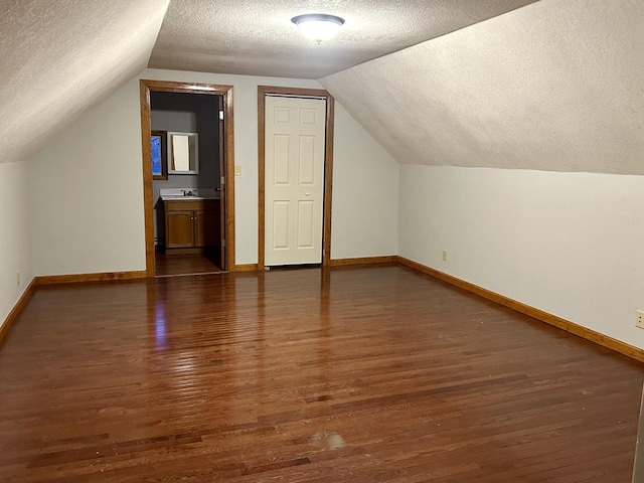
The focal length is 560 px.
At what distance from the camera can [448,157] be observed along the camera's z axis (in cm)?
569

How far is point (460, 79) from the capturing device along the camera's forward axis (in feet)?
14.0

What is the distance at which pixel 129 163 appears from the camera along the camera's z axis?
5770 mm

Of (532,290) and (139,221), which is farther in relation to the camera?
(139,221)

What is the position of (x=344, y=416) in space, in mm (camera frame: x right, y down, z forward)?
(118, 909, 2906)

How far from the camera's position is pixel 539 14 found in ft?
10.1

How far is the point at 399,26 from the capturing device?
3.65 meters

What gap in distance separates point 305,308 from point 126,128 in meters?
2.68

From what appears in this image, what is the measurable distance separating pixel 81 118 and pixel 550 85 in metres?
4.31

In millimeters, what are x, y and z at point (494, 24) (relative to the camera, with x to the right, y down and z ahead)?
(1058, -1329, 3422)

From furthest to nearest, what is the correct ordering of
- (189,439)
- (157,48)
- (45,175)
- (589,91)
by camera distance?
(45,175)
(157,48)
(589,91)
(189,439)

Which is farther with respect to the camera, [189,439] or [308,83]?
[308,83]

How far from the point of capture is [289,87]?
627 cm

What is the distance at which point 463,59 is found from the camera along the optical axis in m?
4.01

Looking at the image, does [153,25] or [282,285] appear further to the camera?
[282,285]

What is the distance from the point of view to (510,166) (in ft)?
16.1

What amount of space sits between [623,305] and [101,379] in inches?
136

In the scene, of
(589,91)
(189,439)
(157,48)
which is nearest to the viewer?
(189,439)

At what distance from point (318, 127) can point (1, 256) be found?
364cm

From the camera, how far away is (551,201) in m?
4.48

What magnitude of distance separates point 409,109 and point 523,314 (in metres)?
2.18

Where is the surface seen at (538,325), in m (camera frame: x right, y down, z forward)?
(1.73, 0.67, 4.46)

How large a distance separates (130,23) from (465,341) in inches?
118
